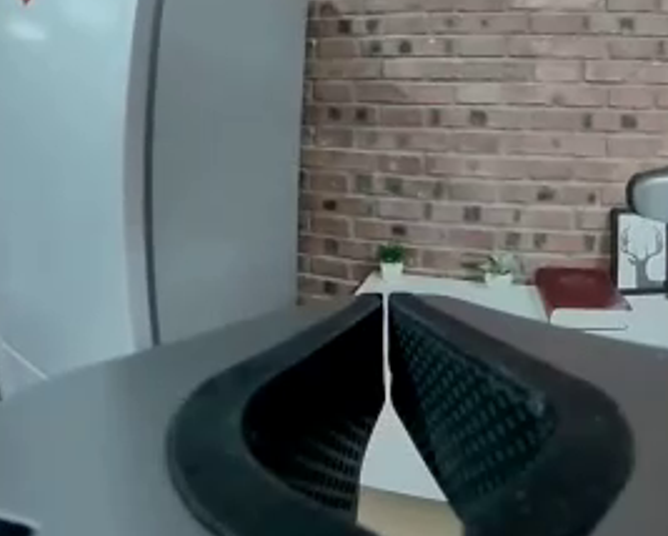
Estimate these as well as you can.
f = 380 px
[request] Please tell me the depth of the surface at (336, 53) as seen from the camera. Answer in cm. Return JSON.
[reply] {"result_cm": 85.0}
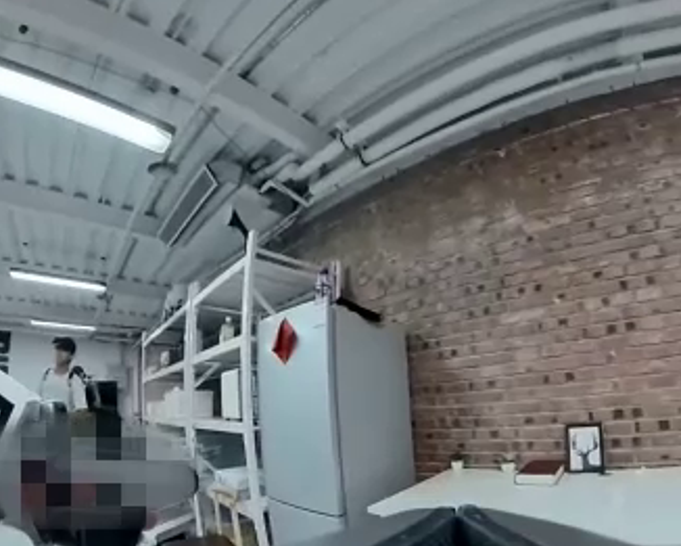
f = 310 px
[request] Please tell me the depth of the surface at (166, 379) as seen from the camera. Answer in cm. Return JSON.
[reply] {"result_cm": 296.4}
